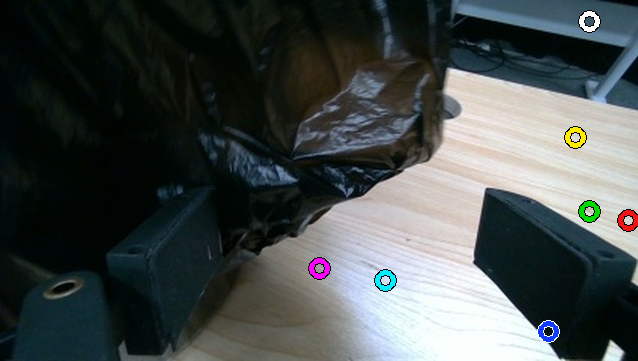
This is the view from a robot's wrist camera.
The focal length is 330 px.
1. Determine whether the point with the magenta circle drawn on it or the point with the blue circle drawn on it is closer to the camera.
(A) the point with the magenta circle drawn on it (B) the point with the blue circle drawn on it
B
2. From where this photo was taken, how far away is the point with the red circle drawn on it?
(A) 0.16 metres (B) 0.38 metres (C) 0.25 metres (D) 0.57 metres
C
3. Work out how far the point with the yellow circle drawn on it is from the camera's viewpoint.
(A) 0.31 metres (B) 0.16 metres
A
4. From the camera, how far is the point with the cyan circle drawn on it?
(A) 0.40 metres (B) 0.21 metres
B
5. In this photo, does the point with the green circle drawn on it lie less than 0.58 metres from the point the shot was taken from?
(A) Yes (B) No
A
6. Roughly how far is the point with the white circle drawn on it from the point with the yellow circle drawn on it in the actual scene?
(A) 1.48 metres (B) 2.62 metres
A
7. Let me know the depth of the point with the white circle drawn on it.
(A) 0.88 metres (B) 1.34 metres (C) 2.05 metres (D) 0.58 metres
B
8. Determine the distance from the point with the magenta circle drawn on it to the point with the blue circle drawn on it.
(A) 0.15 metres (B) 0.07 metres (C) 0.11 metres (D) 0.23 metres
A
